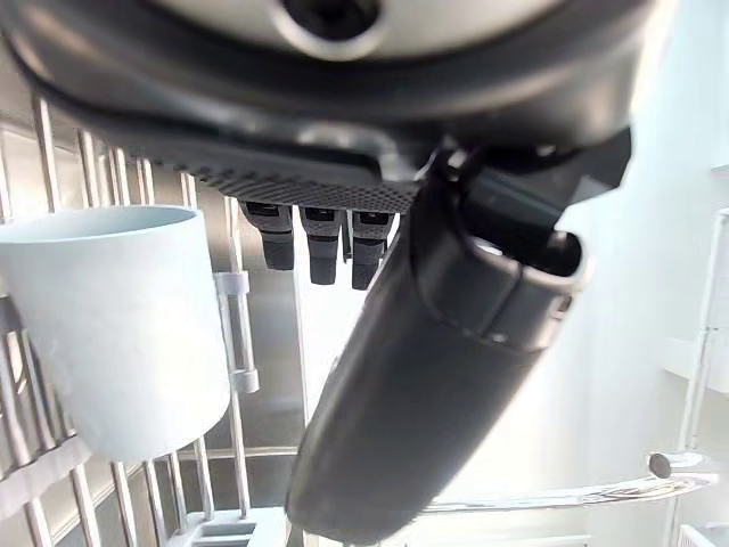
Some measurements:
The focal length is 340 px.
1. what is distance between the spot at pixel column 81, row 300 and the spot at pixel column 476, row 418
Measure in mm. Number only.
159
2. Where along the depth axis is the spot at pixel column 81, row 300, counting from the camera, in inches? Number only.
5.5
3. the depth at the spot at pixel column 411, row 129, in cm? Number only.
4.7
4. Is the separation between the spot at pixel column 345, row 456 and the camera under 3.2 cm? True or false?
false
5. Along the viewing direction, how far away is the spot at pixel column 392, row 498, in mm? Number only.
76
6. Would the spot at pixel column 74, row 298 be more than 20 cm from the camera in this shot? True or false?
false
